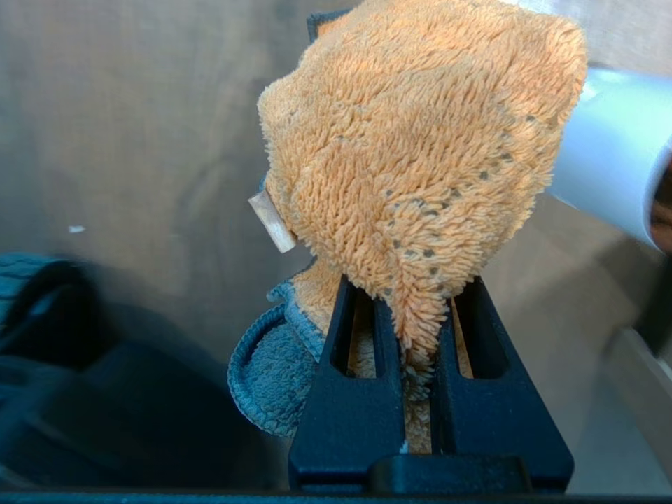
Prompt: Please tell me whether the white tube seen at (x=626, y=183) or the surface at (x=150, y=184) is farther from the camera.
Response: the surface at (x=150, y=184)

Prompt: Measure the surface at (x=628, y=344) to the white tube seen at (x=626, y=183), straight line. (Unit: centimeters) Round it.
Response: 32 cm

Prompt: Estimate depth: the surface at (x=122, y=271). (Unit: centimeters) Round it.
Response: 49 cm

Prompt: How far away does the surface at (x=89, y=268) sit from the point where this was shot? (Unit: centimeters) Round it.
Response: 50 cm

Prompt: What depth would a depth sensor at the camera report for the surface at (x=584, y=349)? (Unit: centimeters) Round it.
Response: 47 cm

